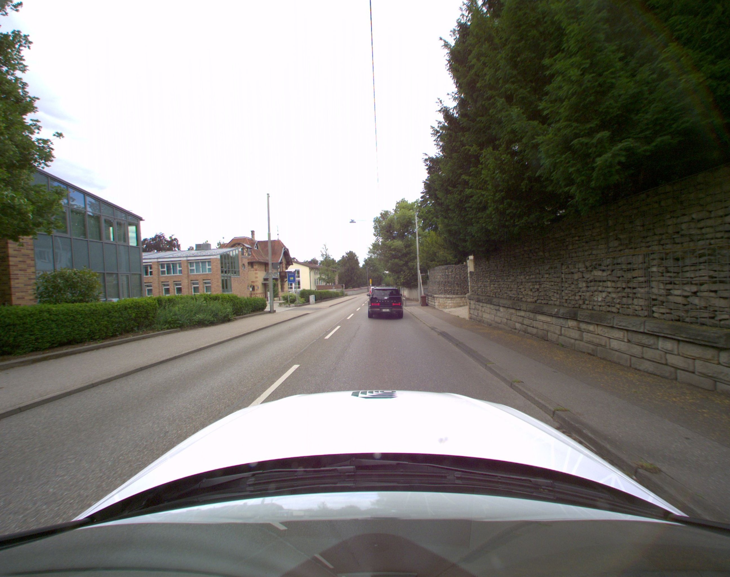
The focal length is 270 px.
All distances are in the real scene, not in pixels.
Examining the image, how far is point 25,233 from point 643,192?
15.8 metres

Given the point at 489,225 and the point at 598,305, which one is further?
the point at 489,225

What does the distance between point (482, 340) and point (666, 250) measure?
4057 mm

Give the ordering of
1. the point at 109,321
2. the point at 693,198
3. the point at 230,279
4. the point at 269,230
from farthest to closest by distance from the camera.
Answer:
the point at 230,279 > the point at 269,230 > the point at 109,321 > the point at 693,198

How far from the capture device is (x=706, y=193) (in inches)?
142

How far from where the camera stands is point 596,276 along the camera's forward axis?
5.24m

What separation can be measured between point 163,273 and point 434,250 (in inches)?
1259

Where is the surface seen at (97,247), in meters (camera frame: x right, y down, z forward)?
(-13.66, -1.95, 13.68)

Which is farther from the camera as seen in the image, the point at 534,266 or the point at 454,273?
the point at 454,273

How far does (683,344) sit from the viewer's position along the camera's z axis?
3.63 m

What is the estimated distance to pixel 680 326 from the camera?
361 centimetres

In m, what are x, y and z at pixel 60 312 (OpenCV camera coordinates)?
(-8.58, 0.69, 7.58)

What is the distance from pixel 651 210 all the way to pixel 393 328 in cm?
808

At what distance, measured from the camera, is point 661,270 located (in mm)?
4039

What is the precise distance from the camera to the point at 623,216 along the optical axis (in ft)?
15.9

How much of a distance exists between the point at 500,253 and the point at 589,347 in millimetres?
5063

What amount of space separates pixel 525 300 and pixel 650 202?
151 inches

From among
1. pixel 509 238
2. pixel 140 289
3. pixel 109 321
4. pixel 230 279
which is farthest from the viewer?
pixel 230 279

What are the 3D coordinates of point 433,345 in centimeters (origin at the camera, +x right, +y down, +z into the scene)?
(172, 155, 737)

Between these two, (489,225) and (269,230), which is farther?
(269,230)

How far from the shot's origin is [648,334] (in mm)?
4100

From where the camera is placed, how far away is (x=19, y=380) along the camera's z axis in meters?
5.28

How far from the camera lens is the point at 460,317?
13462 mm
